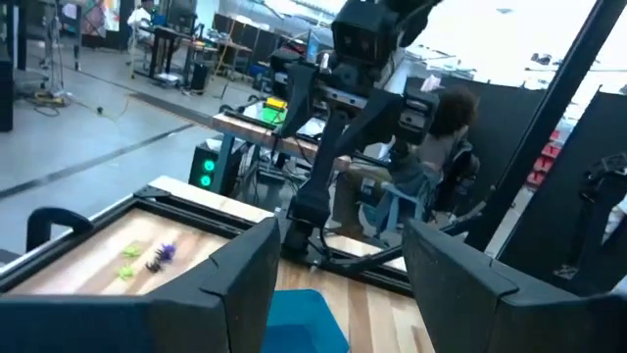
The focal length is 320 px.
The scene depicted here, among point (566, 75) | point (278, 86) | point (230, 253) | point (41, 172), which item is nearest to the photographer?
point (230, 253)

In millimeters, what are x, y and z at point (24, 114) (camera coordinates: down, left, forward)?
(-631, 2830, 3059)

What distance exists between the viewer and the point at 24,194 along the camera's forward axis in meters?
2.002

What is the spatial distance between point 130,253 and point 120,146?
9.865 ft

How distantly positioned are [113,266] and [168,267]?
8.8 centimetres

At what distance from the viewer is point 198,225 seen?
0.714 metres

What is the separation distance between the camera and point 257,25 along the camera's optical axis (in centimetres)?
516.9

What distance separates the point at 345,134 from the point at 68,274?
496 mm

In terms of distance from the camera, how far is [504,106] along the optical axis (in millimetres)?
3459

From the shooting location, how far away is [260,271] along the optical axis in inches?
3.07

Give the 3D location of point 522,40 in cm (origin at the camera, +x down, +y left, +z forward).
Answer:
(-179.6, -269.1, 407.7)

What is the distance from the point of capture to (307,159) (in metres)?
1.734

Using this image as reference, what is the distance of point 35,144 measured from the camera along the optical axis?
260.9 centimetres

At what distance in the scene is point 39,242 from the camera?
0.548 meters

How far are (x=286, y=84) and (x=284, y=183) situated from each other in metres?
2.587

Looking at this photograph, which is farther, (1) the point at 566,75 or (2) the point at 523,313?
(1) the point at 566,75

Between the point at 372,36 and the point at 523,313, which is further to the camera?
the point at 372,36

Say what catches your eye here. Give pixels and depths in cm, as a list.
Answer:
- person [436, 147]: 168.4 cm
